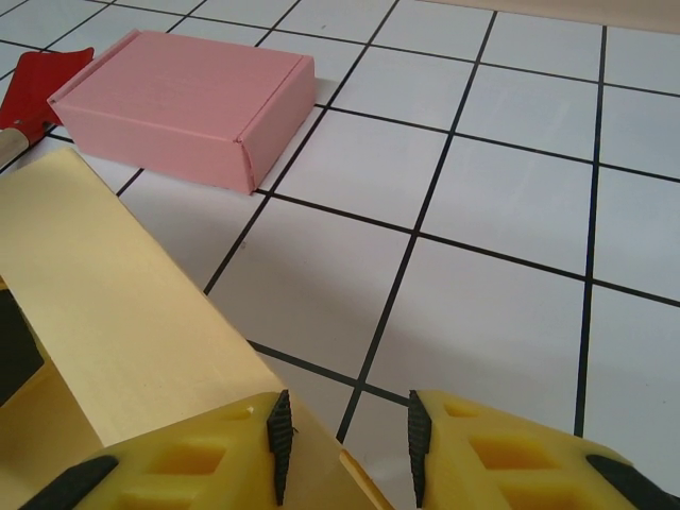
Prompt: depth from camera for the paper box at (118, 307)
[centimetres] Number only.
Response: 11.3

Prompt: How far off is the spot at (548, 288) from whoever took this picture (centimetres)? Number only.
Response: 23.0

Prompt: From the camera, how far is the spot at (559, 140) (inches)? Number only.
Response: 11.8

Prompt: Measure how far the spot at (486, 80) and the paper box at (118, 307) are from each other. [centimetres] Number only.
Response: 33.7

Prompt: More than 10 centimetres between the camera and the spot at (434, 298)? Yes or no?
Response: yes

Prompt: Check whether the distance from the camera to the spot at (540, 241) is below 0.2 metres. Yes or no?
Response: no

